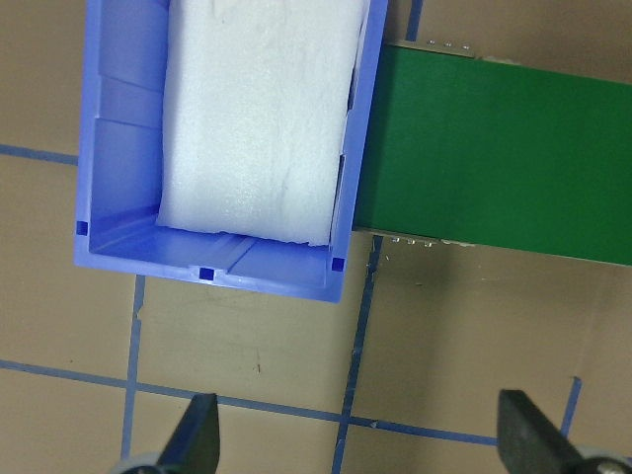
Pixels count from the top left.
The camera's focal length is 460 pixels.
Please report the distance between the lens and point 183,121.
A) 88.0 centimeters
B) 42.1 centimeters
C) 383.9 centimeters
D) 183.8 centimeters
B) 42.1 centimeters
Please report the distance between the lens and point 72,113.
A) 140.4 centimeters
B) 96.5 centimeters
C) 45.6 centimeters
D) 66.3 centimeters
C) 45.6 centimeters
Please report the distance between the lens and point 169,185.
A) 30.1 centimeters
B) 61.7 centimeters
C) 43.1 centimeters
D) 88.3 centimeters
C) 43.1 centimeters
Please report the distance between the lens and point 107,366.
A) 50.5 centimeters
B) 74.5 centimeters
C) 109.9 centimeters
A) 50.5 centimeters
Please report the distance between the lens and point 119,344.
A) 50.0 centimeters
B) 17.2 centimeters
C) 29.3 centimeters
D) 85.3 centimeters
A) 50.0 centimeters
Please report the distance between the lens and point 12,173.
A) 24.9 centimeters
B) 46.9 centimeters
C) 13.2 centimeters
B) 46.9 centimeters
